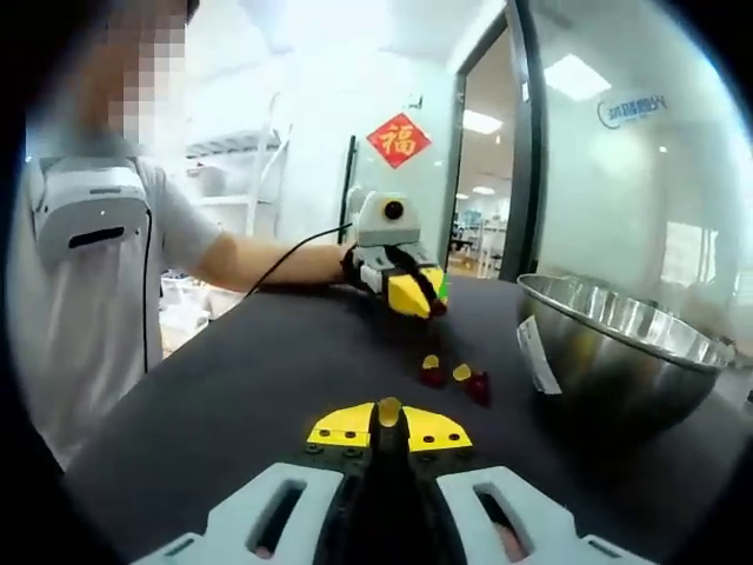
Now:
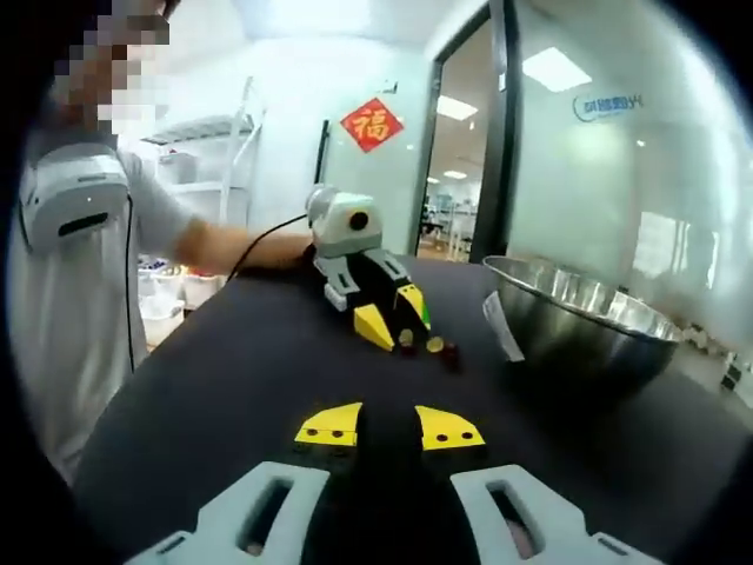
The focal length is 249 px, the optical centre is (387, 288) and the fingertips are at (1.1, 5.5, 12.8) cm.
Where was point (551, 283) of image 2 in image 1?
[588, 303]
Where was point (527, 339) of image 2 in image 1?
[563, 368]
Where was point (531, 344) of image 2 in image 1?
[567, 374]
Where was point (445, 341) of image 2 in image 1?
[473, 369]
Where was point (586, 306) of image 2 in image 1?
[624, 328]
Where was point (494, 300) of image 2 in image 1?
[531, 325]
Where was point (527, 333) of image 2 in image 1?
[563, 361]
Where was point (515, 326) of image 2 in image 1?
[552, 354]
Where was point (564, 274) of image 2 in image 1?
[601, 293]
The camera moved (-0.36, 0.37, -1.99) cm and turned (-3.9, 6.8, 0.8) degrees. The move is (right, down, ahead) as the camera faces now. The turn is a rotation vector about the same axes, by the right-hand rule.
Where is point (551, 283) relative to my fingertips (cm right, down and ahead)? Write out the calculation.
Same point in image 1: (588, 303)
Lens distortion: too large to triangulate
Estimated depth ≈ 22.4 cm
Right of the camera ≈ 17.4 cm
Down from the camera ≈ -0.6 cm
Offset = (right, down, depth) - fingertips = (17.4, -0.6, 22.4) - (1.1, 5.5, 12.8) = (16.3, -6.1, 9.6) cm
If I closed now, would that point be between the fingertips? no
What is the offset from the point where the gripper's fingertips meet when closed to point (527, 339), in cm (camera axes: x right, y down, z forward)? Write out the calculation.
Same point in image 1: (563, 368)
Lens distortion: too large to triangulate
Estimated depth ≈ 13.6 cm
Right of the camera ≈ 8.8 cm
Down from the camera ≈ 3.2 cm
Offset = (right, down, depth) - fingertips = (8.8, 3.2, 13.6) - (1.1, 5.5, 12.8) = (7.7, -2.3, 0.8) cm
If I closed now, would that point be between the fingertips? no
